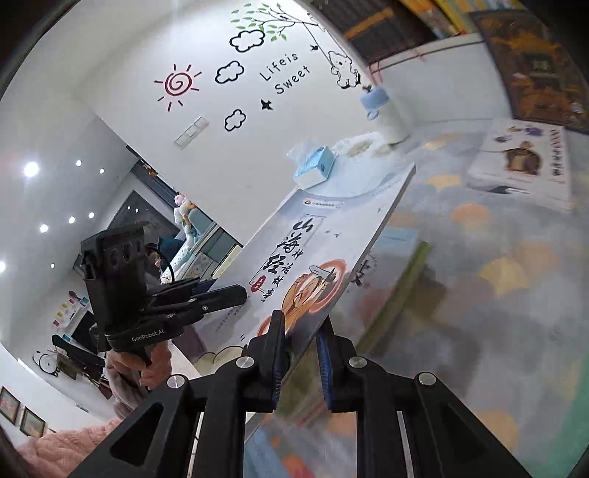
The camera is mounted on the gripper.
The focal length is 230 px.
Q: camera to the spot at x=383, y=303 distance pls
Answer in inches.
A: 7.1 in
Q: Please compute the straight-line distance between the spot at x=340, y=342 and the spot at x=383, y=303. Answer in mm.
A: 103 mm
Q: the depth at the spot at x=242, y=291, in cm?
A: 19.4 cm
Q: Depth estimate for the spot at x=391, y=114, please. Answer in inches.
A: 15.5 in
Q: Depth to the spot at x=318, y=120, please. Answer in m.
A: 1.552 m
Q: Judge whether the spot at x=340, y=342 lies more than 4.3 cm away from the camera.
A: yes
